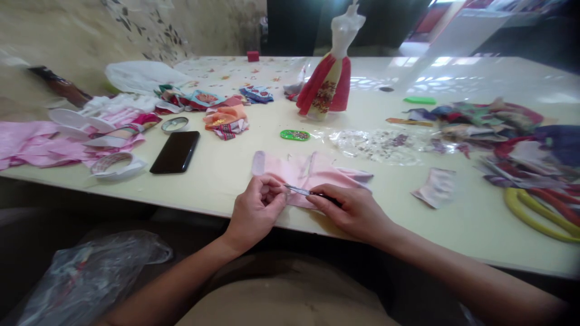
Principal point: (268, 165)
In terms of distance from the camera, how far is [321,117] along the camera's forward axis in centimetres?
41.0

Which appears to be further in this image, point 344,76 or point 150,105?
point 150,105

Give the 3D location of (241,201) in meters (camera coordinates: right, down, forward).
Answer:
(-0.038, 0.066, 0.196)

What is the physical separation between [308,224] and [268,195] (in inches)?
3.55

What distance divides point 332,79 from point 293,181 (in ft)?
1.05

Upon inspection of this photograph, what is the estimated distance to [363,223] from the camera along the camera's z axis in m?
0.17

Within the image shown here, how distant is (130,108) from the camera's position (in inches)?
18.00

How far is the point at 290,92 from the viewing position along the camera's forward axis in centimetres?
52.1

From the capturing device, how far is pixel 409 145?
0.34m

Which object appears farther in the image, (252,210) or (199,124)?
(199,124)

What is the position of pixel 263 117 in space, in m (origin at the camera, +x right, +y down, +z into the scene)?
(-0.013, -0.201, 0.445)

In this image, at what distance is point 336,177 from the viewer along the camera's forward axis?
0.28 meters

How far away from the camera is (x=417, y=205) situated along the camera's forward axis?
0.823 ft

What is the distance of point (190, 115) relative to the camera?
47.3 centimetres

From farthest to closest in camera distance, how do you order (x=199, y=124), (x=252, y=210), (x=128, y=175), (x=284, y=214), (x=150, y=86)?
(x=150, y=86)
(x=199, y=124)
(x=128, y=175)
(x=284, y=214)
(x=252, y=210)

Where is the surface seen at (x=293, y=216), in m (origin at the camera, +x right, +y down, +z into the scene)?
(0.044, 0.114, 0.241)

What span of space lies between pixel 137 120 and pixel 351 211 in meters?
0.60

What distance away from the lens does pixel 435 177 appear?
0.918 feet

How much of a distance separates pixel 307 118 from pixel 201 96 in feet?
1.23

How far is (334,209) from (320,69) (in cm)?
38.7

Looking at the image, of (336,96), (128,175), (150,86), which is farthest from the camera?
(150,86)

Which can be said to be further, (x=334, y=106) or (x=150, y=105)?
(x=150, y=105)

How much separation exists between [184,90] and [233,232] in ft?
2.47
